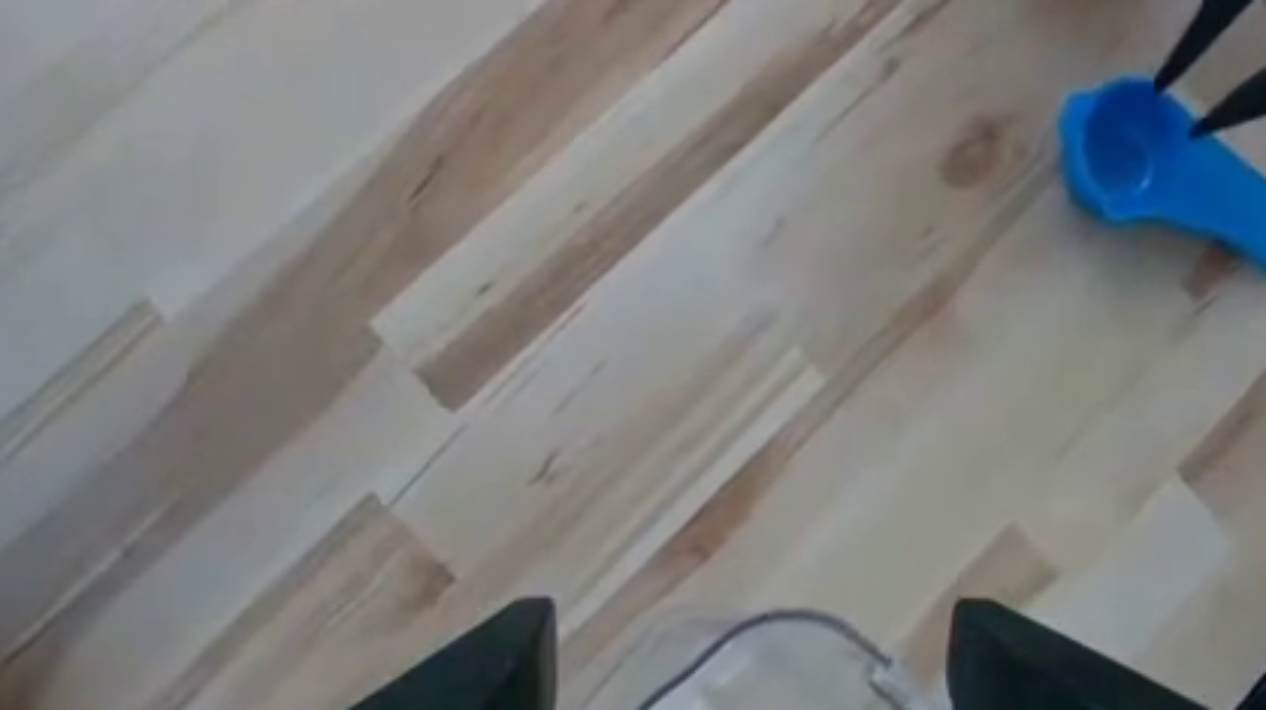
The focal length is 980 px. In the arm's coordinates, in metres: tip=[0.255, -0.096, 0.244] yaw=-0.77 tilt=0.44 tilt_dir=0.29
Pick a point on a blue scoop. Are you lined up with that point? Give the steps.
Blue scoop: at (1149, 176)
Spot straight below the gripper: (551, 553)
Error right in the picture ~ 0.236 m
Error up in the picture ~ 0.148 m
Picture right, in the arm's axes = (cos(yaw), sin(yaw)) = (cos(-0.77), sin(-0.77)) = (0.718, -0.696)
Picture up, in the arm's axes = (-sin(yaw), cos(yaw)) = (0.696, 0.718)
Move = error right * picture right + error up * picture up = 0.236 * (0.718, -0.696) + 0.148 * (0.696, 0.718) = (0.272, -0.058) m
New position = tip + move = (0.255, -0.096) + (0.272, -0.058) = (0.527, -0.154) m
Distance to move = sqrt(0.272**2 + (-0.058)**2) = 0.278 m
Lined up (within 0.02 m)? 0.278 >= 0.02, so no
